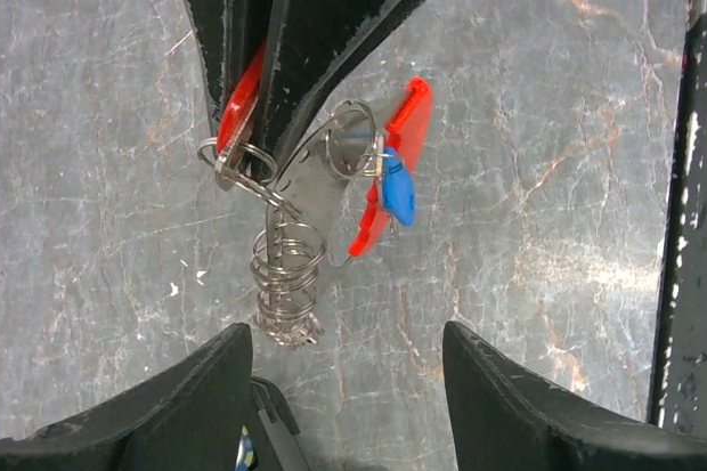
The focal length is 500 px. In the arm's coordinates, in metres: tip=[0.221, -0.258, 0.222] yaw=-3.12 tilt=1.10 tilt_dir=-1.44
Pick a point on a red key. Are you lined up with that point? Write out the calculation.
Red key: pixel (245, 98)
Going straight down, the gripper lands at: (411, 360)
Gap right in the image: about -0.002 m
Gap up in the image: about 0.038 m
Image right, in the arm's axes = (cos(yaw), sin(yaw)) = (cos(-3.12), sin(-3.12)) = (-1.000, -0.022)
Image up, in the arm's axes = (-sin(yaw), cos(yaw)) = (0.022, -1.000)
Move = gap right * image right + gap up * image up = -0.002 * (-1.000, -0.022) + 0.038 * (0.022, -1.000) = (0.003, -0.038) m
New position = tip + move = (0.221, -0.258) + (0.003, -0.038) = (0.224, -0.296) m
Length of the move = sqrt(0.003^2 + (-0.038)^2) = 0.038 m
Lined up (within 0.02 m)? 0.038 >= 0.02, so no
